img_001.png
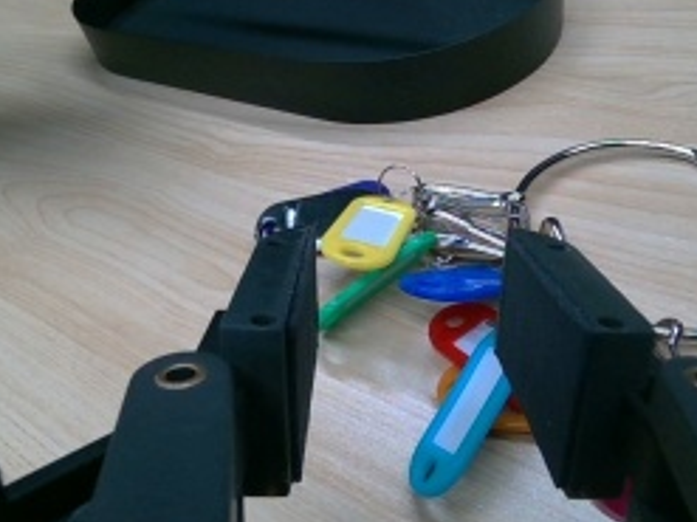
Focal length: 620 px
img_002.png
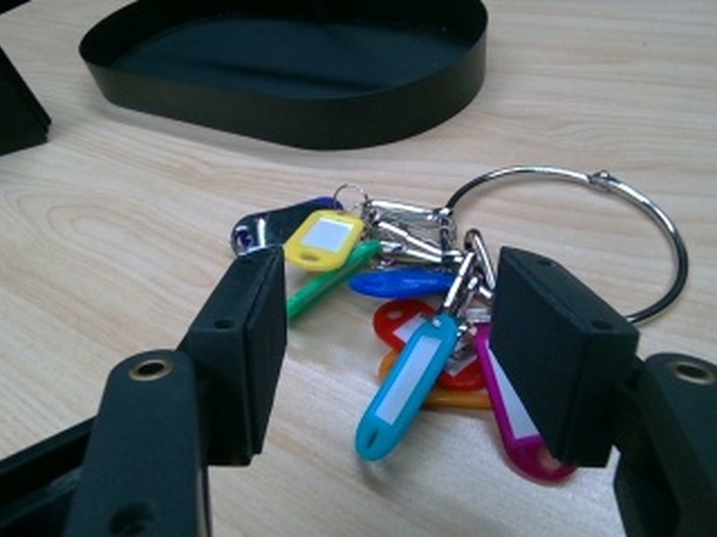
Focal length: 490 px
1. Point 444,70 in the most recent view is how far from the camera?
9.4 inches.
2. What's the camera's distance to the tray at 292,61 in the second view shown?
13.3 inches.
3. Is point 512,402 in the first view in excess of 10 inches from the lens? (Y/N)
N.
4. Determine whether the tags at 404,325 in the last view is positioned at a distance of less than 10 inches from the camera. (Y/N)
Y.
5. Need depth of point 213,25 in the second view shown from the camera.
15.9 inches.
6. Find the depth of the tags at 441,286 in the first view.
6.4 inches.
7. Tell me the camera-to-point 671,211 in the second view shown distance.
7.6 inches.
